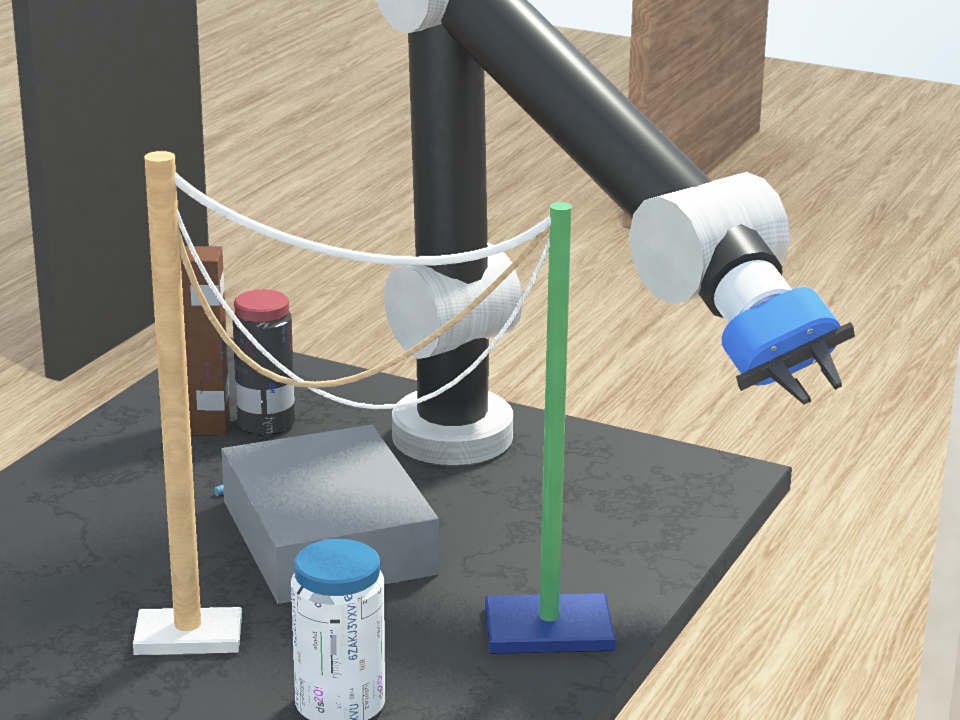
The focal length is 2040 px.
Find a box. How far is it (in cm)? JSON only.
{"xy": [328, 503], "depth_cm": 190.7}
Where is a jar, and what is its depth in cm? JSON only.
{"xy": [255, 390], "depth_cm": 213.4}
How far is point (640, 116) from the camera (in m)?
1.850
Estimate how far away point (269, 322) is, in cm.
210.7
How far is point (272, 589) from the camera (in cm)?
187.3
